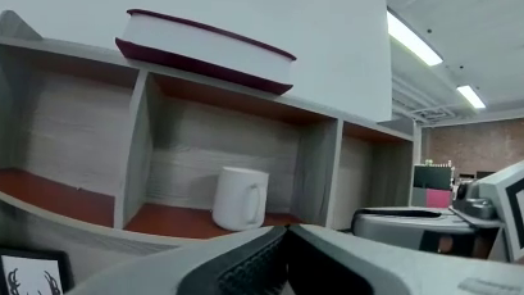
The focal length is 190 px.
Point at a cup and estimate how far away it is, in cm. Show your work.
Position in the image: (238, 196)
Edge pixels: (214, 197), (265, 202)
Apparent size = sqrt((265 - 214)^2 + (202 - 197)^2) = 51 px
True size ≈ 7.9 cm
Distance = focal length * true size / apparent size = 190 * 7.9 / 51 = 29.4 cm
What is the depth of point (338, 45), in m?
0.53
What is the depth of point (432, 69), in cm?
264.8
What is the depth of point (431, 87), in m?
3.29
